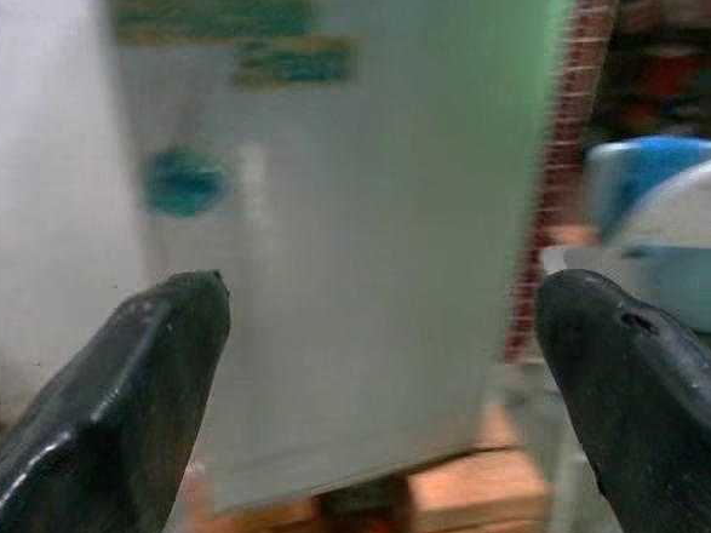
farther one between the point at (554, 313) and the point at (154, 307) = point at (554, 313)
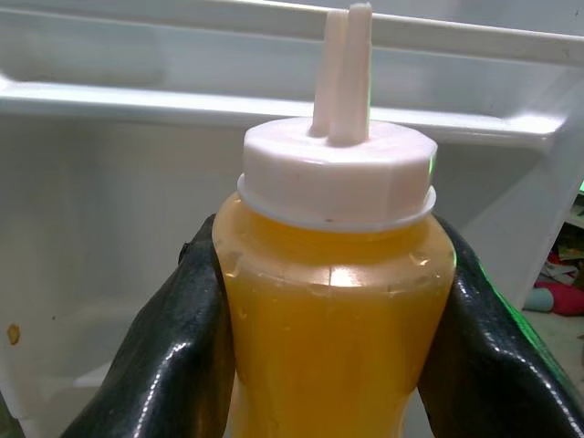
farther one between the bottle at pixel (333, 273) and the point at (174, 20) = point at (174, 20)
